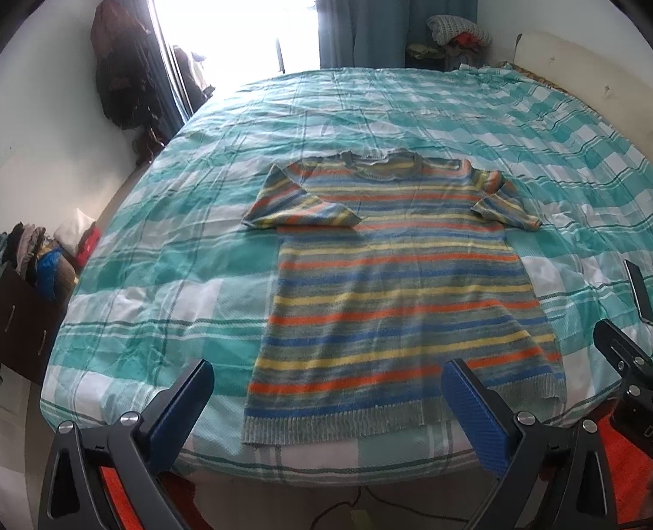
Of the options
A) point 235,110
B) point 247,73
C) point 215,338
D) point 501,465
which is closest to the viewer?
point 501,465

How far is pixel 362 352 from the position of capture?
10.66 inches

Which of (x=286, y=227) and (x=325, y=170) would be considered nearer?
(x=286, y=227)

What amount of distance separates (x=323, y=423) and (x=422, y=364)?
11.9 centimetres

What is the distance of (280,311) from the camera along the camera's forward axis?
31.2cm

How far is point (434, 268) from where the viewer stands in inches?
13.24

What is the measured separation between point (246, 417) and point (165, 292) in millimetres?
250

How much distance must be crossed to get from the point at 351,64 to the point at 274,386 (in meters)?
2.446

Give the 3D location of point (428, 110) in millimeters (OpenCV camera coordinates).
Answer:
(350, -542, 774)

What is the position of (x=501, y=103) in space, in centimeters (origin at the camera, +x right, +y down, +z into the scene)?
(77.5, -74.1, 84.5)

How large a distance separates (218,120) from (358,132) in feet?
1.873

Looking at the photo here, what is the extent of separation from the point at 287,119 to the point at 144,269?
609mm

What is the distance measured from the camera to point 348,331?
0.950 ft

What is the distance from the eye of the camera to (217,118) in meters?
0.875

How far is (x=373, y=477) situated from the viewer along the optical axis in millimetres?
202

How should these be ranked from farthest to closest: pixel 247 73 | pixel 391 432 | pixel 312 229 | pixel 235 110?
pixel 247 73 > pixel 235 110 > pixel 312 229 > pixel 391 432

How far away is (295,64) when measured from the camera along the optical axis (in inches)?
84.67

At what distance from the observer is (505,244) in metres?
0.368

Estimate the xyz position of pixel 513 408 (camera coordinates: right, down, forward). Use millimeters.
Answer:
(211, 156, 213)

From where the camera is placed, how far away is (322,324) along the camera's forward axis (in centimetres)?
29.7

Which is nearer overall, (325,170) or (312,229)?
(312,229)

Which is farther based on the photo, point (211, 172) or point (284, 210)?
point (211, 172)

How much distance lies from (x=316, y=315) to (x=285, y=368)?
0.235ft
